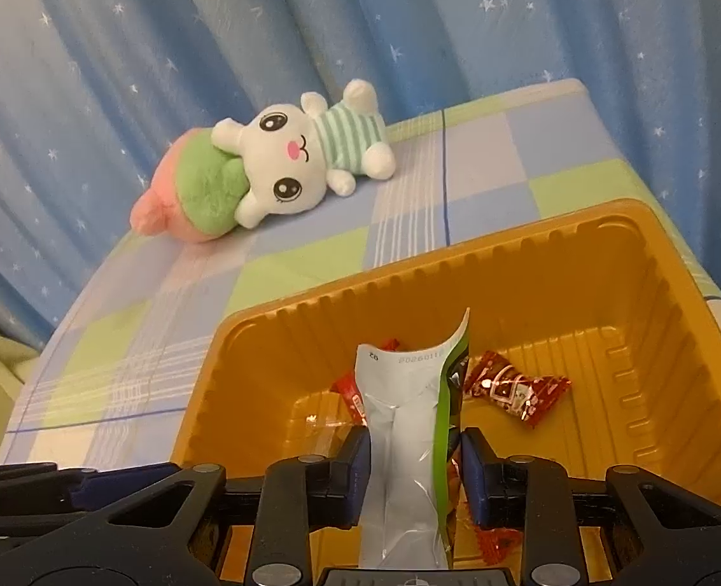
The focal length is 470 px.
What distance is the spot at column 301, row 527 from the camera at? A rough figure will do.
Answer: Roughly 7 cm
Tell me the distance between the spot at column 677, row 574 and the spot at column 301, row 527. A rough figure will do.
Answer: Roughly 6 cm
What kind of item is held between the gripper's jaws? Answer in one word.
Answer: Packet
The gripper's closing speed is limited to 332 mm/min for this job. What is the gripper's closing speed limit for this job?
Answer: 332 mm/min
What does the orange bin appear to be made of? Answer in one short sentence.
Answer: It appears to be made of plastic.
between the white-green snack packet located at column 401, row 457 and the spot at column 679, row 127 which is further from camera
Answer: The spot at column 679, row 127
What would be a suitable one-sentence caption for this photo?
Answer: A robot gripper holds a packet over an orange bin of wrapped sweets, with a plush toy lying nearby.
Determine the distance from the gold tray located at column 704, row 394 to the white-green snack packet located at column 401, row 457. A rough figure will do.
Answer: Roughly 12 cm
